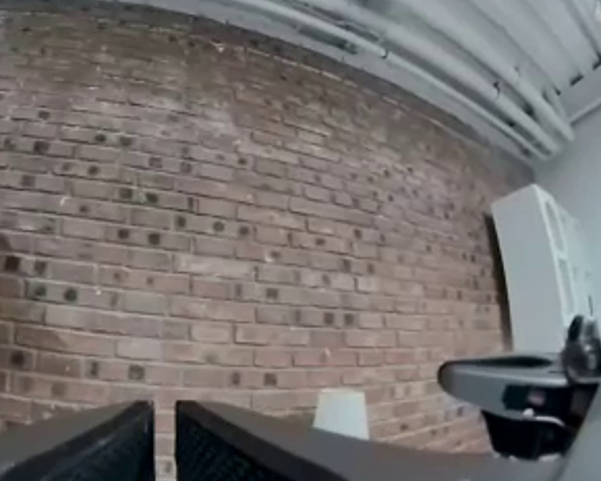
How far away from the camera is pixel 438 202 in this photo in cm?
154.8

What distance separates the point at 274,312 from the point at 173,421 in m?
0.406

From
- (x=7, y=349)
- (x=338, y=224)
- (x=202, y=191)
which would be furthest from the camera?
(x=338, y=224)

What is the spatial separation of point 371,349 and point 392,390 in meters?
0.172

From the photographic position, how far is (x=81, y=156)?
0.706 meters

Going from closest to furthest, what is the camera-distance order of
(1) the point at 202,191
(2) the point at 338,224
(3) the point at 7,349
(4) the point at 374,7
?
(3) the point at 7,349, (1) the point at 202,191, (2) the point at 338,224, (4) the point at 374,7

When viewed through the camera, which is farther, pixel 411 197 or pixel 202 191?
pixel 411 197

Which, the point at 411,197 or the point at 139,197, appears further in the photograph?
the point at 411,197

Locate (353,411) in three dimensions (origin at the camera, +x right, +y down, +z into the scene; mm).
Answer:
(155, 419, 774)

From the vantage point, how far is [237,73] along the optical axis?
113.4 centimetres

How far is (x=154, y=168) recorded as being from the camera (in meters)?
0.820

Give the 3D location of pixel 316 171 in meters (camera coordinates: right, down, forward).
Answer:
(0.061, -0.247, 1.164)

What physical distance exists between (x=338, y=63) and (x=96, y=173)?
1.310 meters

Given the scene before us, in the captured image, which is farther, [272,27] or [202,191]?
[272,27]

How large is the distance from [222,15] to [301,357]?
1.422 meters

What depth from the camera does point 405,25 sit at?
143.4 centimetres

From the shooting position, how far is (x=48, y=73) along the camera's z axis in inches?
28.07

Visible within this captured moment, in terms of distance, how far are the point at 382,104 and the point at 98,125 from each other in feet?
4.368

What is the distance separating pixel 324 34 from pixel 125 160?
4.000 feet

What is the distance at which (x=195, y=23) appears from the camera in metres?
1.131

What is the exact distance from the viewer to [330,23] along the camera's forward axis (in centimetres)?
130.8

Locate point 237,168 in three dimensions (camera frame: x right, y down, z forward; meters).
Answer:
(-0.190, -0.229, 0.979)

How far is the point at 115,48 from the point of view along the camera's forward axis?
2.889ft
